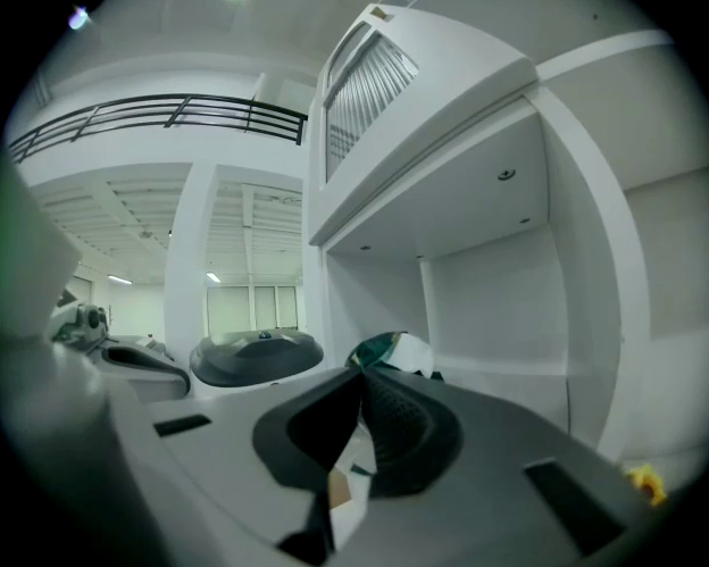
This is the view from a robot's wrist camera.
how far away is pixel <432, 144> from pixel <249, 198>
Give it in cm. Just about 226 cm.
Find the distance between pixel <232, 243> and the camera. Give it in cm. Pixel <232, 243> sits about 270 cm away.
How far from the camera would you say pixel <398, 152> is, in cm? Roughly 11 cm.
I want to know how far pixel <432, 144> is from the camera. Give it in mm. It's roughly 91 mm from the lens.
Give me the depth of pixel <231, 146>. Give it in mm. Roughly 1090 mm from the viewpoint.
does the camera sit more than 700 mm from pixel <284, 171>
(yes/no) Yes
